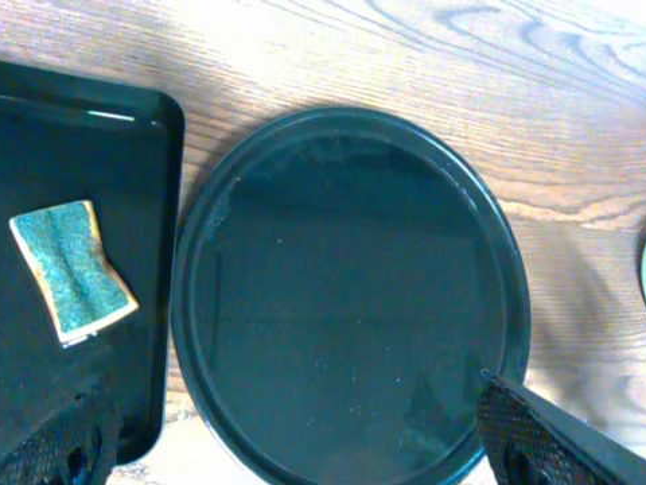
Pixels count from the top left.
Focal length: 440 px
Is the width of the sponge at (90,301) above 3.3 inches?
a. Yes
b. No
b
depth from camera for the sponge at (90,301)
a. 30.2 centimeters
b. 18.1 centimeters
a
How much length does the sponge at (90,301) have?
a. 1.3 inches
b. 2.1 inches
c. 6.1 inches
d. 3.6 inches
d
